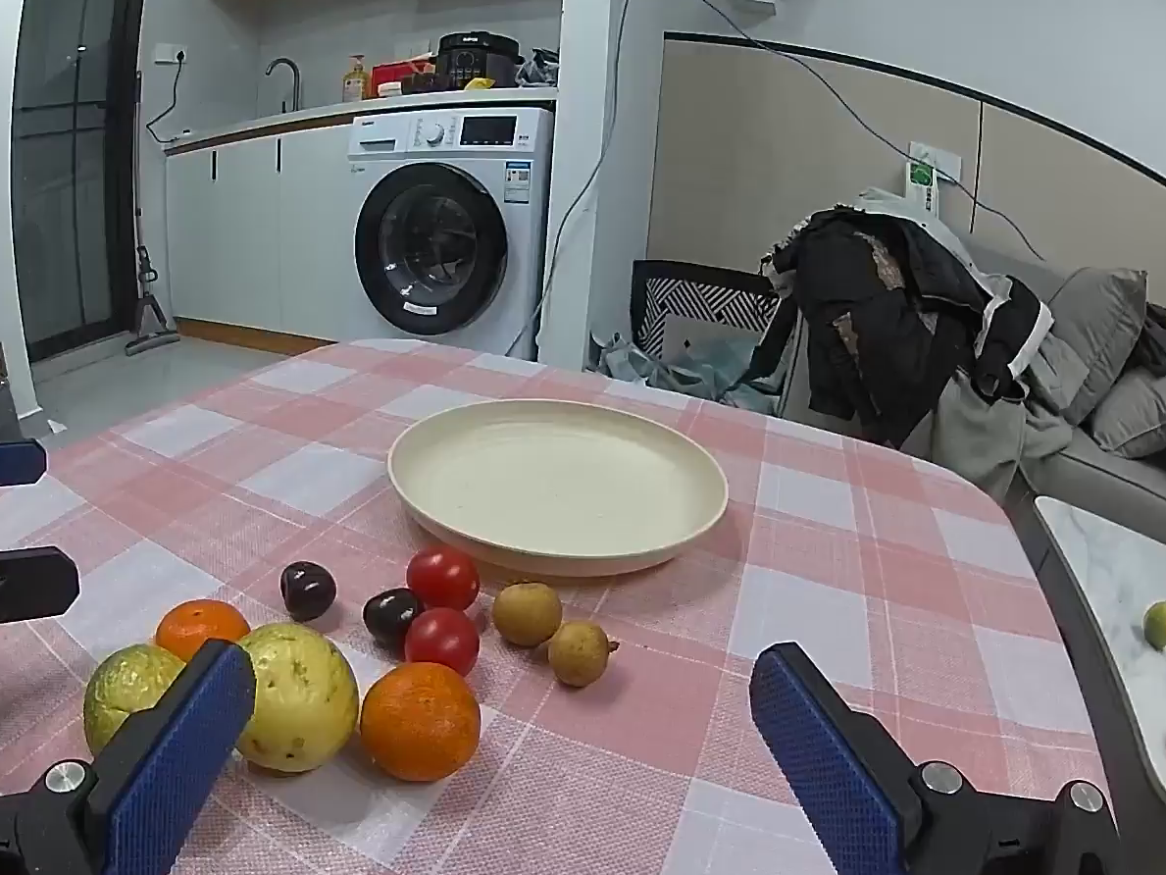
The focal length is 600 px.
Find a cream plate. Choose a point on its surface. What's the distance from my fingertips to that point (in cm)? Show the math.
Where the fingertips would meet: pixel (507, 646), depth: about 12.9 cm
Cream plate: pixel (548, 488), depth: about 35.2 cm
Ahead = object depth - fingertip depth = 35.2 - 12.9 = 22.3 cm
Right of the fingertips: about 2.6 cm
Down from the fingertips: about -3.3 cm
Straight-line distance = sqrt(ahead^2 + right^2 + down^2) = sqrt(22.3^2 + 2.6^2 + (-3.3)^2) = 22.7 cm
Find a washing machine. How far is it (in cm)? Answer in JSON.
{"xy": [450, 190], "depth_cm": 136.5}
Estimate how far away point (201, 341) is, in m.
2.172
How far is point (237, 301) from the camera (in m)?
1.997
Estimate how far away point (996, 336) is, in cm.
85.4
